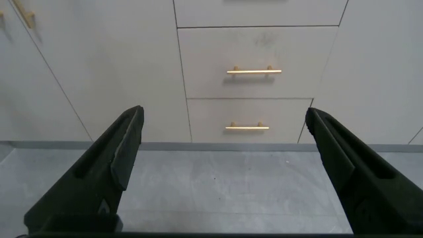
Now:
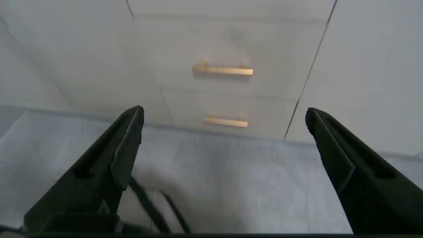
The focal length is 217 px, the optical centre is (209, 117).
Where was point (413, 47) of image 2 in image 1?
[395, 42]
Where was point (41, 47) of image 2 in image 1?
[75, 65]
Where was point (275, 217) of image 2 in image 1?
[311, 210]
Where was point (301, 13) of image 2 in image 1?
[318, 19]
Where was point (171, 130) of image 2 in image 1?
[188, 148]
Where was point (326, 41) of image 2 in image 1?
[335, 41]
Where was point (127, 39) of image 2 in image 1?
[169, 50]
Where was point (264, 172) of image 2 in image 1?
[288, 172]
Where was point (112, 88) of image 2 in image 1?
[138, 104]
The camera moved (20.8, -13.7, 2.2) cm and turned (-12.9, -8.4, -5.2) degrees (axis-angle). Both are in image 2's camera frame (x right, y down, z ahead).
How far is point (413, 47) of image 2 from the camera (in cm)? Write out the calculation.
Same point in image 1: (395, 42)
Lens distortion: small
Corrected for the turn = (395, 42) rotated by (12.9, 8.4, 5.2) degrees = (498, -13)
Disparity in x = 498 - 413 = 85 px
Pixels from centre = 498 - 209 = 289 px
Depth = (focal length * move right - pixels from centre * move ahead) / disparity = (217 * 20.8 - 289 * 2.2) / 85 = (4513.6 - 635.8) / 85 = 3877.8 / 85 = 45.6 cm
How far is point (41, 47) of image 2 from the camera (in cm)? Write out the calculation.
Same point in image 1: (75, 65)
Lens distortion: small
Corrected for the turn = (75, 65) rotated by (12.9, 8.4, 5.2) degrees = (114, 5)
Disparity in x = 114 - 41 = 73 px
Pixels from centre = 114 - 209 = -95 px
Depth = (focal length * move right - pixels from centre * move ahead) / disparity = (217 * 20.8 - (-95) * 2.2) / 73 = (4513.6 - (-209)) / 73 = 4722.6 / 73 = 64.7 cm
